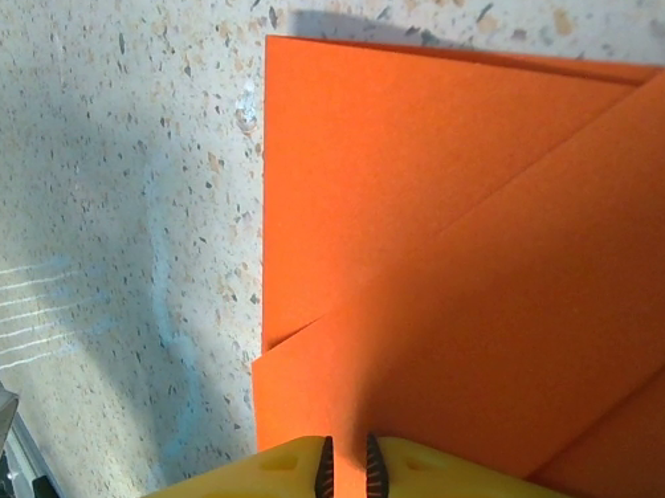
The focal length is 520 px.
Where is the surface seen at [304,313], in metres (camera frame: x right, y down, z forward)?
(-0.006, 0.013, 0.105)

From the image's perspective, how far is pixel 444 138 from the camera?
0.07 meters

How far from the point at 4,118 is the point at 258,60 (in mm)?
236

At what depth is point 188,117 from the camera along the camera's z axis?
0.13 metres

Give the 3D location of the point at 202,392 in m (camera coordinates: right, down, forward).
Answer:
(-0.038, 0.042, 0.152)

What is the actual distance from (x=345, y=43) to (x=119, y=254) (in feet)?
0.43

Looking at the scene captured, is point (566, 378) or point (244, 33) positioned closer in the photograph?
point (566, 378)

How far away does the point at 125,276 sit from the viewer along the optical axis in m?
0.18

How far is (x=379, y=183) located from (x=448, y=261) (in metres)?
0.02

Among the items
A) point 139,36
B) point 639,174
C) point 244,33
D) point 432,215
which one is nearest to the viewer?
point 639,174

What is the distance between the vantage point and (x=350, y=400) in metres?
0.10

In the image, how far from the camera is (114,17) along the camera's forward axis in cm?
14.8

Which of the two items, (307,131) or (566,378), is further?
(307,131)

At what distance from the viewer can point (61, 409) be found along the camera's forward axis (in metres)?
0.32

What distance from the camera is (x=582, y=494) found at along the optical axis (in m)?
0.07

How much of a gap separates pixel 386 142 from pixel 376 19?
0.71 inches

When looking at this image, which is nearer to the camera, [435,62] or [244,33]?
[435,62]

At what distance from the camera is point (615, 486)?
0.06 m

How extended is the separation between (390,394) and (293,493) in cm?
2.8

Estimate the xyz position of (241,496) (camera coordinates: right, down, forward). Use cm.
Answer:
(-1.2, 3.3, 6.9)

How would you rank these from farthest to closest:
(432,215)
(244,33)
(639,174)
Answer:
(244,33) → (432,215) → (639,174)

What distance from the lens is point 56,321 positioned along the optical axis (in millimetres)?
277

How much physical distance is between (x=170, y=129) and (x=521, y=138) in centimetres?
9.9
